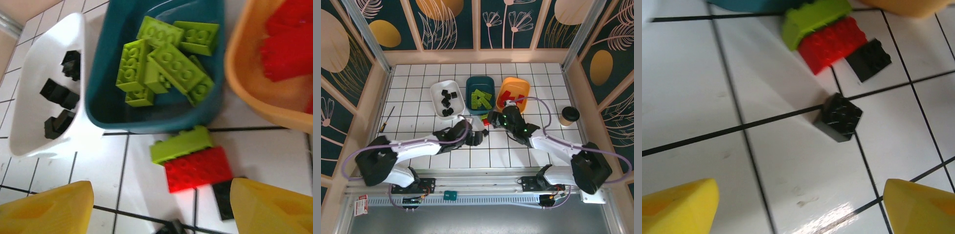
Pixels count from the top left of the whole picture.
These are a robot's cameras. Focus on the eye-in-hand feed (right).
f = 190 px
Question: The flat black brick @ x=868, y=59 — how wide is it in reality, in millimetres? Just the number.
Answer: 36

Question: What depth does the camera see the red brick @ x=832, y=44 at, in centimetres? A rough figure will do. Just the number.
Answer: 18

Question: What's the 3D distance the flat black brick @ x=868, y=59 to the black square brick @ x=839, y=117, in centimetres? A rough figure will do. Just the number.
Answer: 7

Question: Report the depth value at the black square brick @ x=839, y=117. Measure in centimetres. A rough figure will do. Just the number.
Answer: 16

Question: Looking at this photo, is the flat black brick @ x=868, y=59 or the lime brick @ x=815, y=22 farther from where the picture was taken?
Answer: flat black brick

